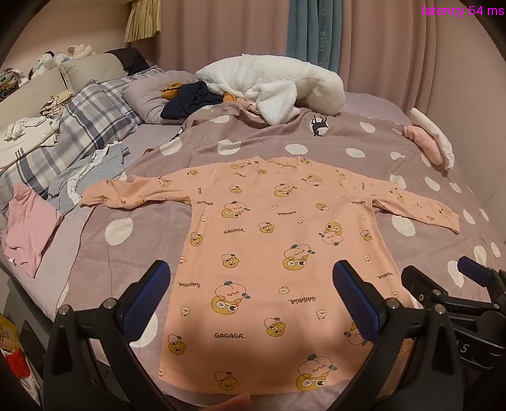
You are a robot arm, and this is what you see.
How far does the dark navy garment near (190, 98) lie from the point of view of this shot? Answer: Approx. 612 mm
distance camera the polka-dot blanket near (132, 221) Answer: Approx. 304 mm
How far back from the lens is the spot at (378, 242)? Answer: Approx. 276 mm
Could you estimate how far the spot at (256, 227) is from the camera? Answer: Approx. 302 mm
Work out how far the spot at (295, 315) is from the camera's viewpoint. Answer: Approx. 197 mm
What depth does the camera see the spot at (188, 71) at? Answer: Approx. 1108 mm
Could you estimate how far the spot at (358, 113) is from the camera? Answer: Approx. 713 mm
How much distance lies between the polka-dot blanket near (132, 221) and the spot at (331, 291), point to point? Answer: Approx. 338 mm
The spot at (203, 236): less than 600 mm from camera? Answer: Yes
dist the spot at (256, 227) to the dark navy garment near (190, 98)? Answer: Approx. 584 mm
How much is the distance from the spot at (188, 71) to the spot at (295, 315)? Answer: Approx. 1535 mm
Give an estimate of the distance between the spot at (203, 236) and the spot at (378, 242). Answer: Approx. 285 mm
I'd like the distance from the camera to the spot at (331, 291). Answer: Approx. 214 mm
